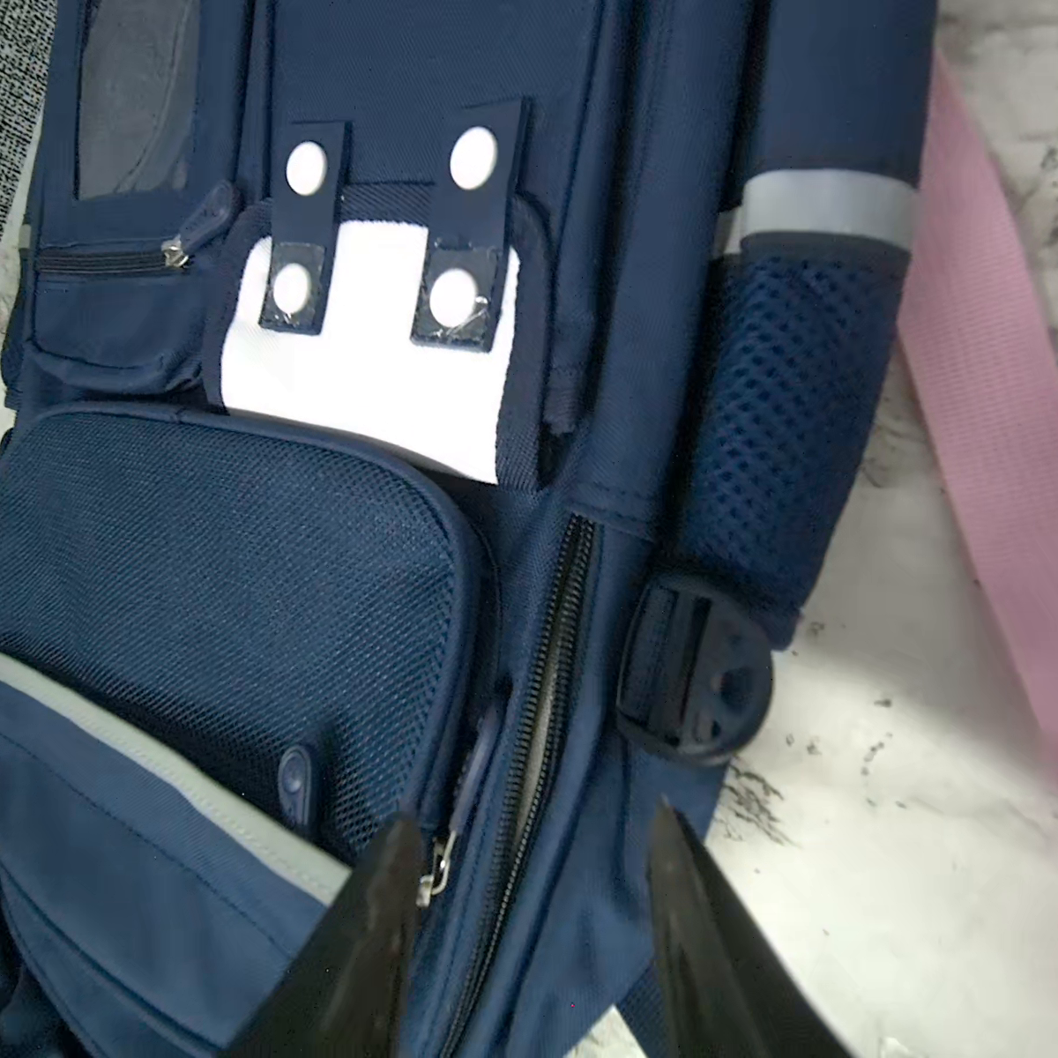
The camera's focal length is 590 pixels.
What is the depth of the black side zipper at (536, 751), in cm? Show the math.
Physical size ≈ 10.3 cm
Opposite edges: (475, 1007), (591, 522)
Size in the image = sqrt((591 - 475)^2 + (1007 - 522)^2) = 499 px
Depth = focal length * physical size / size in the image = 590 * 10.3 / 499 = 12.2 cm
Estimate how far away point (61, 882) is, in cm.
20.0
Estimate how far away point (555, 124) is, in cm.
13.2
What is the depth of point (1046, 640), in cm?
11.9
